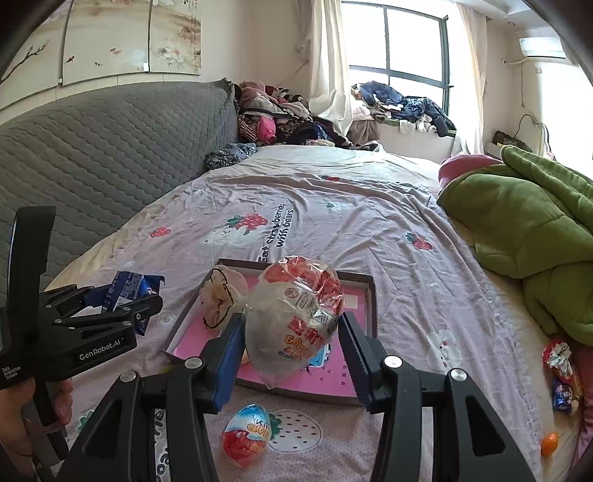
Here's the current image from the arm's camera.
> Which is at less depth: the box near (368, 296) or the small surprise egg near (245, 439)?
The small surprise egg
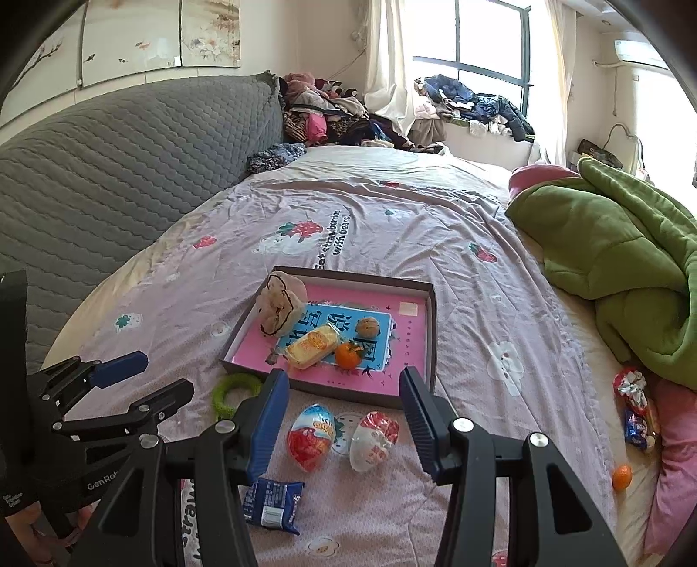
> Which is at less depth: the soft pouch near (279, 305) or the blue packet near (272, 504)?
The blue packet
